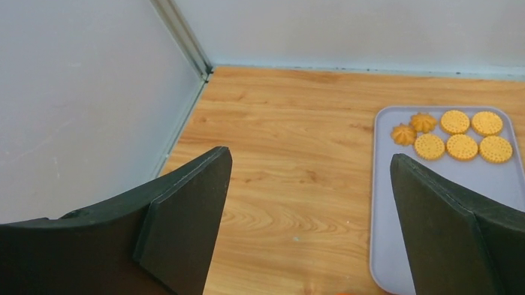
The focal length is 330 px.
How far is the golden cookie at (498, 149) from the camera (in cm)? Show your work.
True size ≈ 4.9 cm
Opposite edges: (479, 149), (512, 149)
Apparent size = 512 - 479 = 33 px
Depth = focal length × true size / apparent size = 330 × 4.9 / 33 = 49.0 cm
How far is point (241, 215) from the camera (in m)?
0.528
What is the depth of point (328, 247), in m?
0.476
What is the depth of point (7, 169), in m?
0.416
